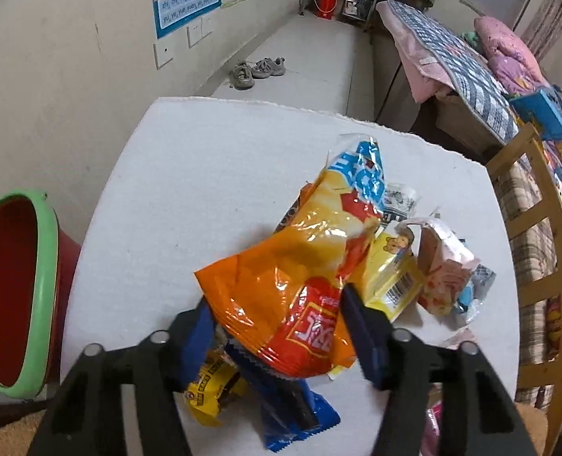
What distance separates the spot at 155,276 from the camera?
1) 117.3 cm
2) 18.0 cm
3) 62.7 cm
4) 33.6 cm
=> 2
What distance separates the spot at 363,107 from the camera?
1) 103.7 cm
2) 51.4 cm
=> 1
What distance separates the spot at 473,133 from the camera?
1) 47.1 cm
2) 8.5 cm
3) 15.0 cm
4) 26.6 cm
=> 1
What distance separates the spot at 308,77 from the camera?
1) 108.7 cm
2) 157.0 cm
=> 1
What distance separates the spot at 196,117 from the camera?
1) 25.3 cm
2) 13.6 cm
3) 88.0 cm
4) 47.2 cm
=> 1
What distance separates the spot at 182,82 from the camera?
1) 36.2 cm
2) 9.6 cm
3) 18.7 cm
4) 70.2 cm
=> 4
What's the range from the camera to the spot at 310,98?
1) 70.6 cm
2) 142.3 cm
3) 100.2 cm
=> 3
